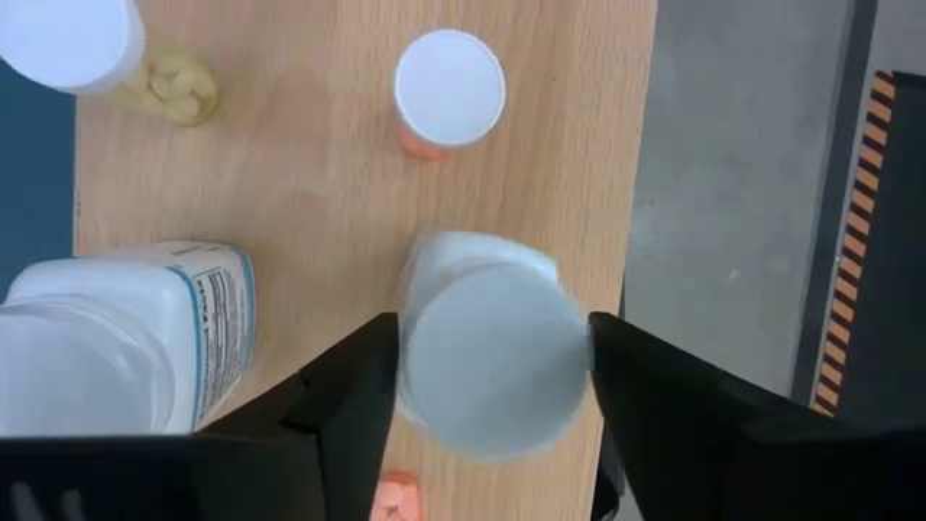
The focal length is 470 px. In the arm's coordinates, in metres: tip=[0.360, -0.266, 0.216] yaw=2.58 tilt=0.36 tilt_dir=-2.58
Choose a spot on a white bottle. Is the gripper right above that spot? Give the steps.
White bottle: pixel (497, 355)
Going straight down, the gripper lands at: (504, 336)
Error right in the picture ≈ -0.005 m
Error up in the picture ≈ 0.000 m
Picture right, in the arm's axes = (cos(yaw), sin(yaw)) = (cos(2.58), sin(2.58)) = (-0.846, 0.533)
Picture up, in the arm's axes = (-sin(yaw), cos(yaw)) = (-0.533, -0.846)
Move = error right * picture right + error up * picture up = -0.005 * (-0.846, 0.533) + 0.000 * (-0.533, -0.846) = (0.004, -0.003) m
Goal = tip + move = (0.360, -0.266) + (0.004, -0.003) = (0.364, -0.269) m
Distance to move = sqrt(0.004^2 + (-0.003)^2) = 0.005 m
Lined up (within 0.02 m)? 0.005 < 0.02, so yes
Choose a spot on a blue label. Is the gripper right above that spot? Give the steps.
Blue label: pixel (223, 330)
Going straight down, the gripper lands at: (504, 336)
Error right in the picture ≈ -0.072 m
Error up in the picture ≈ -0.003 m
Picture right, in the arm's axes = (cos(yaw), sin(yaw)) = (cos(2.58), sin(2.58)) = (-0.846, 0.533)
Picture up, in the arm's axes = (-sin(yaw), cos(yaw)) = (-0.533, -0.846)
Move = error right * picture right + error up * picture up = -0.072 * (-0.846, 0.533) + (-0.003) * (-0.533, -0.846) = (0.063, -0.036) m
Goal = tip + move = (0.360, -0.266) + (0.063, -0.036) = (0.423, -0.302) m
Distance to move = sqrt(0.063^2 + (-0.036)^2) = 0.073 m
Lined up (within 0.02 m)? 0.073 >= 0.02, so no
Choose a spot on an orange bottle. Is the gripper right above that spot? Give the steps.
Orange bottle: pixel (449, 94)
Going straight down, the gripper lands at: (504, 336)
Error right in the picture ≈ -0.013 m
Error up in the picture ≈ 0.056 m
Picture right, in the arm's axes = (cos(yaw), sin(yaw)) = (cos(2.58), sin(2.58)) = (-0.846, 0.533)
Picture up, in the arm's axes = (-sin(yaw), cos(yaw)) = (-0.533, -0.846)
Move = error right * picture right + error up * picture up = -0.013 * (-0.846, 0.533) + 0.056 * (-0.533, -0.846) = (-0.019, -0.054) m
Goal = tip + move = (0.360, -0.266) + (-0.019, -0.054) = (0.341, -0.320) m
Distance to move = sqrt((-0.019)^2 + (-0.054)^2) = 0.057 m
Lined up (within 0.02 m)? 0.057 >= 0.02, so no
